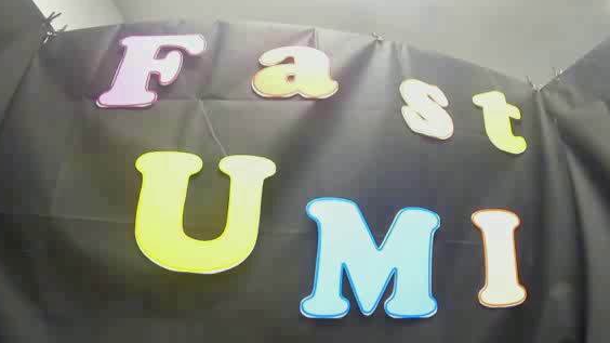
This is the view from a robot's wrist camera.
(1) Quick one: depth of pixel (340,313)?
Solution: Approx. 67.7 cm
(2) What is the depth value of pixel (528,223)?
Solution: Approx. 90.7 cm
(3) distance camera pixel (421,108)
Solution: Approx. 100.9 cm
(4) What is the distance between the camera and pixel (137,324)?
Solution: Approx. 59.8 cm
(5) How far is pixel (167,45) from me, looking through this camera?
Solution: Approx. 98.0 cm
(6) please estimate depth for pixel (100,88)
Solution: Approx. 85.4 cm
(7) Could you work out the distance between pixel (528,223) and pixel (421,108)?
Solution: Approx. 49.6 cm
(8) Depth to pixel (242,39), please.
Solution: Approx. 103.8 cm
